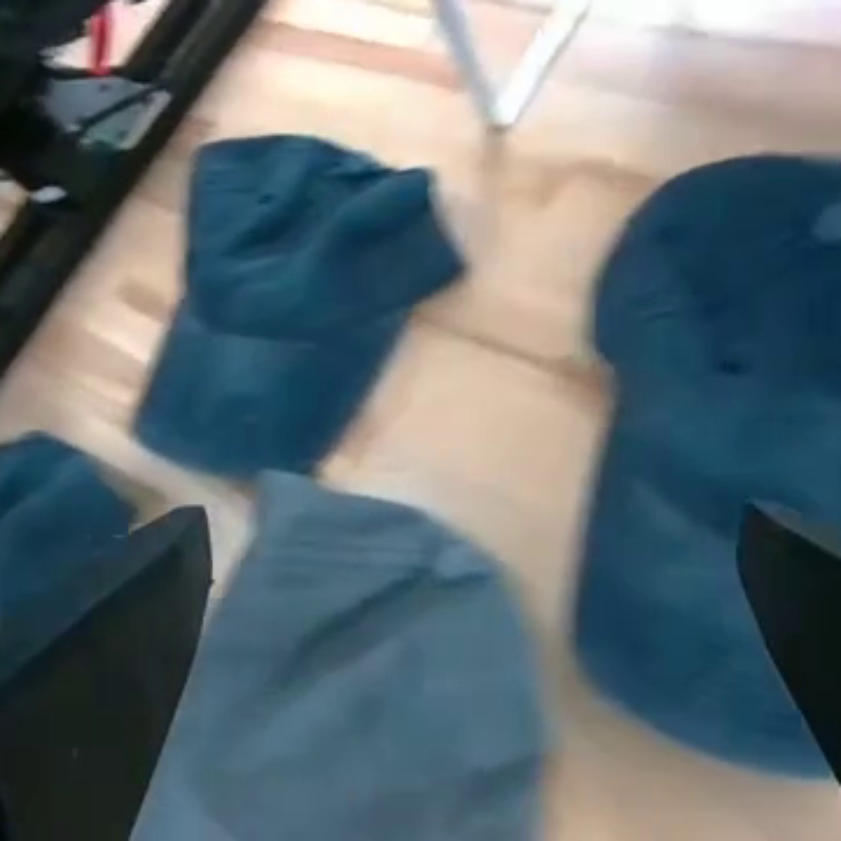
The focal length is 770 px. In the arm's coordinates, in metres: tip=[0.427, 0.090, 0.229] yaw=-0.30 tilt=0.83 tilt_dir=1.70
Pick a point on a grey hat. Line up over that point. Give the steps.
Grey hat: pixel (346, 687)
Going straight down, the gripper lands at: (674, 657)
Gap right in the image ≈ -0.125 m
Gap up in the image ≈ -0.009 m
Image right, in the arm's axes = (cos(yaw), sin(yaw)) = (cos(-0.30), sin(-0.30)) = (0.955, -0.296)
Image up, in the arm's axes = (-sin(yaw), cos(yaw)) = (0.296, 0.955)
Move = gap right · image right + gap up · image up = -0.125 · (0.955, -0.296) + (-0.009) · (0.296, 0.955) = (-0.122, 0.028) m
New position = tip + move = (0.427, 0.090) + (-0.122, 0.028) = (0.305, 0.118) m
Length of the move = √((-0.122)² + 0.028²) = 0.125 m
Lined up before the move (within 0.02 m)? 0.125 ≥ 0.02, so no
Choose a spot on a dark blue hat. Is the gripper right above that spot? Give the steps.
Dark blue hat: pixel (802, 421)
Going straight down, the gripper lands at: (674, 657)
Gap right in the image ≈ 0.057 m
Gap up in the image ≈ 0.088 m
Image right, in the arm's axes = (cos(yaw), sin(yaw)) = (cos(-0.30), sin(-0.30)) = (0.955, -0.296)
Image up, in the arm's axes = (-sin(yaw), cos(yaw)) = (0.296, 0.955)
Move = gap right · image right + gap up · image up = 0.057 · (0.955, -0.296) + 0.088 · (0.296, 0.955) = (0.080, 0.067) m
New position = tip + move = (0.427, 0.090) + (0.080, 0.067) = (0.507, 0.157) m
Length of the move = √(0.080² + 0.067²) = 0.104 m
Lined up (within 0.02 m)? 0.104 ≥ 0.02, so no
